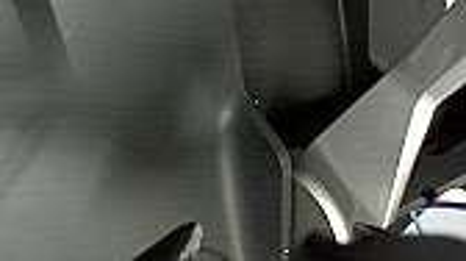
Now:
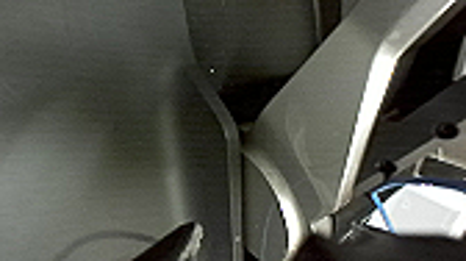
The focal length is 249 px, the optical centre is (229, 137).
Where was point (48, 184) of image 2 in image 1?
[137, 208]
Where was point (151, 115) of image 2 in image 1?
[213, 146]
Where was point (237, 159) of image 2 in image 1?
[289, 182]
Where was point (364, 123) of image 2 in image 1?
[407, 157]
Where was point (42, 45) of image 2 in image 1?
[137, 98]
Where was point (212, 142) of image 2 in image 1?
[266, 169]
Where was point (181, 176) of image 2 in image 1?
[236, 196]
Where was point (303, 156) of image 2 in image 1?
[351, 182]
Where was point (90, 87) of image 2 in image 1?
[169, 127]
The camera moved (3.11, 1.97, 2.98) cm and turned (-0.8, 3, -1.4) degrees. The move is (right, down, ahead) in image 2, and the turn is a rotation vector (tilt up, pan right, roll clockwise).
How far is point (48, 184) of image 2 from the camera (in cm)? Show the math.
Same point in image 1: (137, 208)
Lens distortion: small
Corrected for the turn = (137, 208) rotated by (0.8, -3, 1.4) degrees = (121, 203)
Disparity in x = 121 - 48 = 73 px
Pixels from centre = 121 - 229 = -108 px
Depth = (focal length · move right - pixels from centre · move ahead) / disparity = (249 · 3.11 - (-108) · 2.98) / 73 = (774.39 - (-321.84)) / 73 = 1096.23 / 73 = 15.0 cm
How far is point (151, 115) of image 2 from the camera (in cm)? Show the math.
Same point in image 1: (213, 146)
Lens distortion: small
Corrected for the turn = (213, 146) rotated by (0.8, -3, 1.4) degrees = (200, 142)
Disparity in x = 200 - 151 = 49 px
Pixels from centre = 200 - 229 = -29 px
Depth = (focal length · move right - pixels from centre · move ahead) / disparity = (249 · 3.11 - (-29) · 2.98) / 49 = (774.39 - (-86.42)) / 49 = 860.81 / 49 = 17.6 cm
